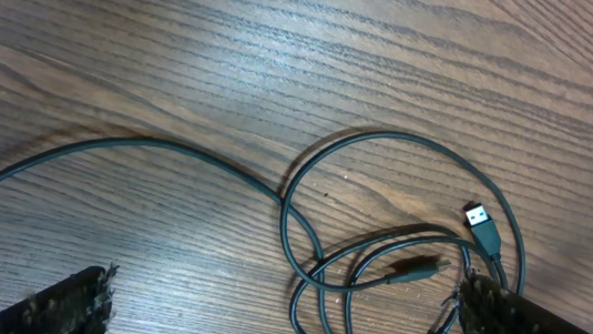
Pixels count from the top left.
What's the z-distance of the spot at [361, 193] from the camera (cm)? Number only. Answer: 22.1
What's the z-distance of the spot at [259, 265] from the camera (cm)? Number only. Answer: 21.6
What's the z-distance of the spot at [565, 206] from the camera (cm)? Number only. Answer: 27.9
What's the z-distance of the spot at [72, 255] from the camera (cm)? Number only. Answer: 18.2
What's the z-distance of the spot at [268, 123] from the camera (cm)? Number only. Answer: 19.1
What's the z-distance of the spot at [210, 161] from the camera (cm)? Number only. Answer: 18.6
